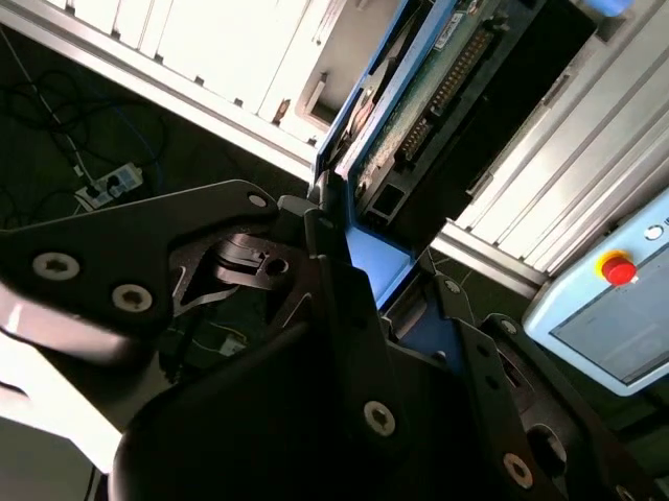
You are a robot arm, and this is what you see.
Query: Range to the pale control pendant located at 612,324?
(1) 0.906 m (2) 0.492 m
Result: 2
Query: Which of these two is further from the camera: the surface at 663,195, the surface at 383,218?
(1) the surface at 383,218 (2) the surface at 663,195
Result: 2
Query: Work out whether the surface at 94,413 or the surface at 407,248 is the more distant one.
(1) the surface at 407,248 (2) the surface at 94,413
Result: 1
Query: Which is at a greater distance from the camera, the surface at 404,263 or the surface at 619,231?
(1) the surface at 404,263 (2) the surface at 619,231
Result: 2
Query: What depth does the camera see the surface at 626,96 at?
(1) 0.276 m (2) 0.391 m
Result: 2
